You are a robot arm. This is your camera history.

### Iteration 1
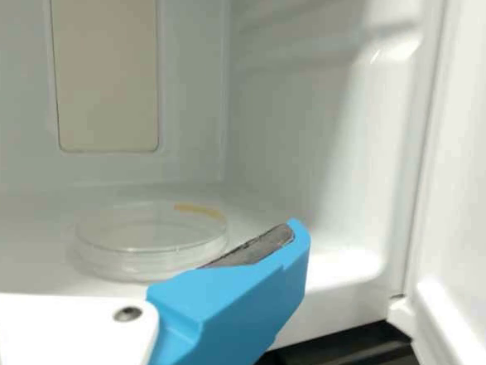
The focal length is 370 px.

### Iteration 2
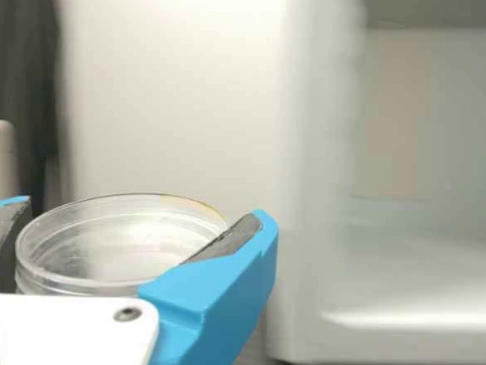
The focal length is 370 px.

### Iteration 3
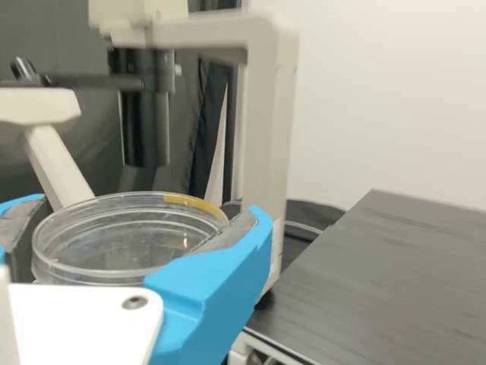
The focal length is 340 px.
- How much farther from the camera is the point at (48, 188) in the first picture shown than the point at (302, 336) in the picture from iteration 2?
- 4.3 inches
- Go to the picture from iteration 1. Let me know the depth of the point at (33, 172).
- 14.9 inches
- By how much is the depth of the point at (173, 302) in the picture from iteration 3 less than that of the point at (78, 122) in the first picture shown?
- 12.3 inches
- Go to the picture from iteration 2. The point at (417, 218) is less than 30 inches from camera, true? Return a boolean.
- true
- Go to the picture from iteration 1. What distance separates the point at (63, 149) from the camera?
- 15.1 inches
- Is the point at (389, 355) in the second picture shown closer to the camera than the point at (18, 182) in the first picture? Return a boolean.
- true
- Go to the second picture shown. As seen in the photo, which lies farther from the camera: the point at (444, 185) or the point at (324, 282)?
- the point at (444, 185)
